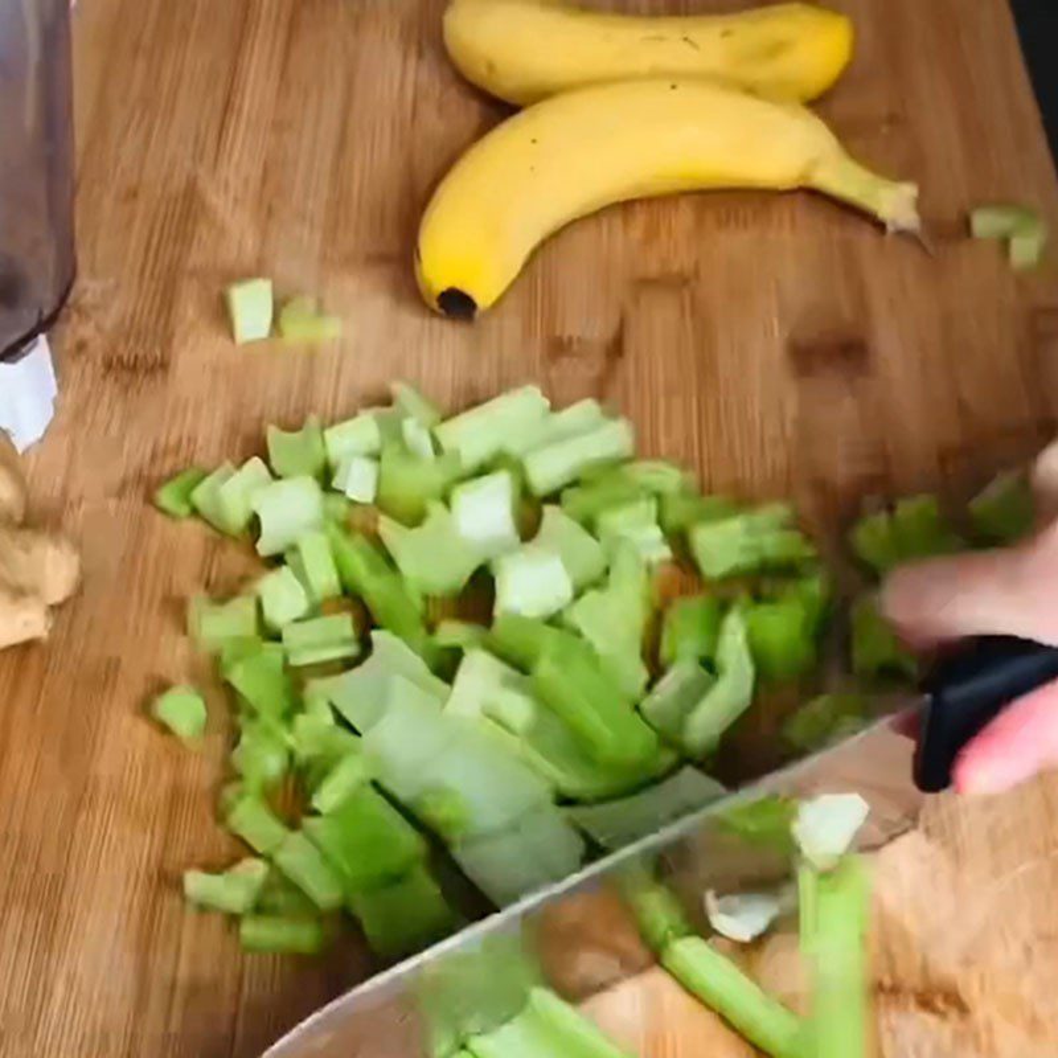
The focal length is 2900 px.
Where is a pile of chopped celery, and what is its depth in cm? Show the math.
Position in the image: (511, 681)
Endpoints: (180, 734), (1020, 496)
Apparent size = sqrt((1020 - 180)**2 + (734 - 496)**2) = 873 px
Actual size ~ 28.2 cm
Depth = focal length * actual size / apparent size = 2900 * 28.2 / 873 = 93.7 cm
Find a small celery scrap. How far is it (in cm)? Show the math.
Position in the image: (250, 310)
Endpoints: (247, 341), (251, 279)
Apparent size = sqrt((251 - 247)**2 + (341 - 279)**2) = 62 px
Actual size ~ 2.2 cm
Depth = focal length * actual size / apparent size = 2900 * 2.2 / 62 = 102.9 cm
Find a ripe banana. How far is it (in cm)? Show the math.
Position in the image: (618, 169)
Endpoints: (423, 217), (911, 185)
Apparent size = sqrt((911 - 423)**2 + (217 - 185)**2) = 489 px
Actual size ~ 18.0 cm
Depth = focal length * actual size / apparent size = 2900 * 18.0 / 489 = 106.7 cm
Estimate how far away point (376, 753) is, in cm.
90.7
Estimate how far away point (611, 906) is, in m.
0.862
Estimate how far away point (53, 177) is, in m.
1.016
